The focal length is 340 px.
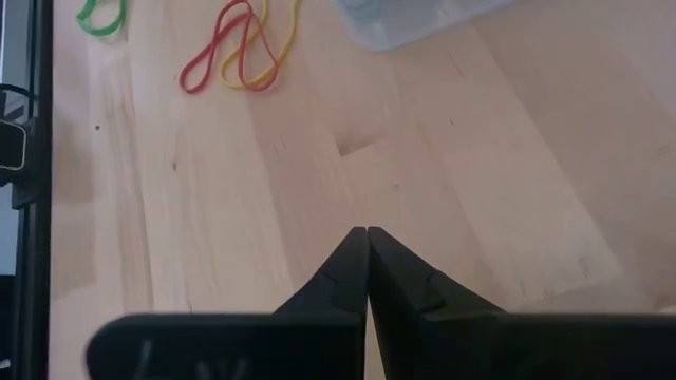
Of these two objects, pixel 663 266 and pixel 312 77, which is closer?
pixel 663 266

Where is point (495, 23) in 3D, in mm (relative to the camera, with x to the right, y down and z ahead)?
(85, -88, 181)

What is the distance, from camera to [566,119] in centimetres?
15.7

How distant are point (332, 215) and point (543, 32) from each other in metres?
0.142

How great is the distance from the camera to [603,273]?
0.137 meters

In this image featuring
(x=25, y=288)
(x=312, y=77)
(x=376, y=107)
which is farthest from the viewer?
(x=25, y=288)

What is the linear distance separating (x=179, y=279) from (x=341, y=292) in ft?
0.568

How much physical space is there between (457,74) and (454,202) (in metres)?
0.069

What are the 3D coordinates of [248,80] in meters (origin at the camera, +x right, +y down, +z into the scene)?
(-0.058, -0.073, 0.229)

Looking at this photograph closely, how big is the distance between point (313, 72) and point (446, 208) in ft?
0.382

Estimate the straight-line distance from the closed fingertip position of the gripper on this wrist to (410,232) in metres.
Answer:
0.063

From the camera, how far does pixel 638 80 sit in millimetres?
151

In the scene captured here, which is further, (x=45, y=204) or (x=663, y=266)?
(x=45, y=204)

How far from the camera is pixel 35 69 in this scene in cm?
32.3

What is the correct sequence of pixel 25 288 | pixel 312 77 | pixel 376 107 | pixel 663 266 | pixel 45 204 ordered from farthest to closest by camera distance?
1. pixel 45 204
2. pixel 25 288
3. pixel 312 77
4. pixel 376 107
5. pixel 663 266

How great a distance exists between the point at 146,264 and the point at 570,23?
0.274 m

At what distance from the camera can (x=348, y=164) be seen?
0.618 ft

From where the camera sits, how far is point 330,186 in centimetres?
18.8

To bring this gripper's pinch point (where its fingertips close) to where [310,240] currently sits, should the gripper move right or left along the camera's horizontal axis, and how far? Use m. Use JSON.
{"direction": "left", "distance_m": 0.024}

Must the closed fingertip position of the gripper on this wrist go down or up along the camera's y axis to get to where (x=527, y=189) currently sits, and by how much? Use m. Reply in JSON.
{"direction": "up", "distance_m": 0.018}

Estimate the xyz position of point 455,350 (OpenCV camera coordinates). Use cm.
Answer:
(1.7, 2.2, 4.7)

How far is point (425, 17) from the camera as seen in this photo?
0.640 feet

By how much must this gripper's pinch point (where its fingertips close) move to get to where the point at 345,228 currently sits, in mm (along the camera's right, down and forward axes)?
(-5, 2, 69)

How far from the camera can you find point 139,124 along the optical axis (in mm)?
254

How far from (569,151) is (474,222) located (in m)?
0.052

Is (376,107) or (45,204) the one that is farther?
(45,204)

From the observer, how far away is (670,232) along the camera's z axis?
0.133m
